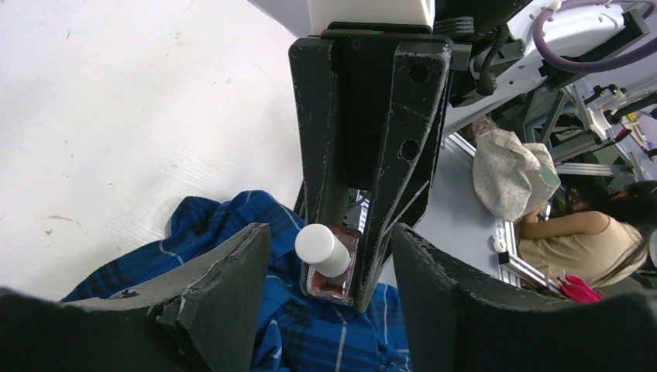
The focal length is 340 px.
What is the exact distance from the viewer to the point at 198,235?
0.36 m

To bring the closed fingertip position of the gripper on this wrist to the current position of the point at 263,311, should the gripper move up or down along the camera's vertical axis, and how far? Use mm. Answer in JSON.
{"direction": "down", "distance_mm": 101}

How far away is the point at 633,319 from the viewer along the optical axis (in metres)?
0.03

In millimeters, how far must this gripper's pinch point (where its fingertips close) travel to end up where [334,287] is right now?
27

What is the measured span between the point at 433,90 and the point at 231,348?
0.397ft

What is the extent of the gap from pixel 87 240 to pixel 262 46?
41.5 centimetres

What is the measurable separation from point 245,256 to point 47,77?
0.41 meters

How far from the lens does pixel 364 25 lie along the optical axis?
0.16 m

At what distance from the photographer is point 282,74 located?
59.3 cm

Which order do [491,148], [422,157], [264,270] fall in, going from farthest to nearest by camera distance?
[491,148] > [422,157] > [264,270]

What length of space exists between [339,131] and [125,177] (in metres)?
0.31

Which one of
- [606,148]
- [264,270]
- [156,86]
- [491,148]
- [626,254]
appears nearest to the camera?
[264,270]

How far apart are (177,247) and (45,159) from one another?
0.530ft

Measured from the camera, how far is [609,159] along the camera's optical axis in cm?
298.8

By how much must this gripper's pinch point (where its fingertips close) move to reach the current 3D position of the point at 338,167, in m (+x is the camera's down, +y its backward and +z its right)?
(-0.030, -0.029, 0.004)

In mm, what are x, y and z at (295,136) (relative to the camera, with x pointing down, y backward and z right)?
(-86, -554, -61)

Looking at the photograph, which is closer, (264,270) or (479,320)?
(479,320)

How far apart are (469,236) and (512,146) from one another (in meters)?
0.22

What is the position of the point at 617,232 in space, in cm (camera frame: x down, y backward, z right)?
(16.3, -127.2, 109.2)

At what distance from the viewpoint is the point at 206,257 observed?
0.10m

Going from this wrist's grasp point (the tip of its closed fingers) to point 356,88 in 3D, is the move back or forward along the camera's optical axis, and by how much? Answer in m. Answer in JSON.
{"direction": "forward", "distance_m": 0.019}

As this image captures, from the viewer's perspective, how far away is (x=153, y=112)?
16.78 inches

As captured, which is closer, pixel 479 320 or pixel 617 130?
pixel 479 320

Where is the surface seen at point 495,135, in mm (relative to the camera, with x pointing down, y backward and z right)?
(-125, -772, 375)

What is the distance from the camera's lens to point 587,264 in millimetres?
1308

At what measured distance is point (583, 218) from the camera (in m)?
1.32
